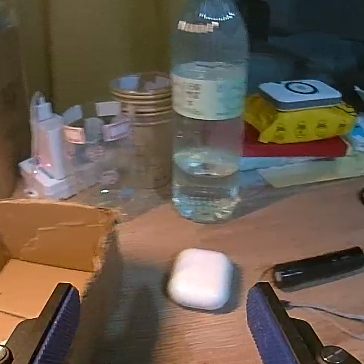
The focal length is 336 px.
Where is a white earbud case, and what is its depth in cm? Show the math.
Location: (200, 285)
Opposite edges: (168, 274), (232, 284)
Apparent span = sqrt((232 - 168)**2 + (284 - 274)**2) = 65 px
Real span ~ 4.8 cm
Distance = focal length * real span / apparent span = 336 * 4.8 / 65 = 24.8 cm
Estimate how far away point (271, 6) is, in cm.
46.4
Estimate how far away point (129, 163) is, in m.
0.293
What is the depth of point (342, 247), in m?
0.285
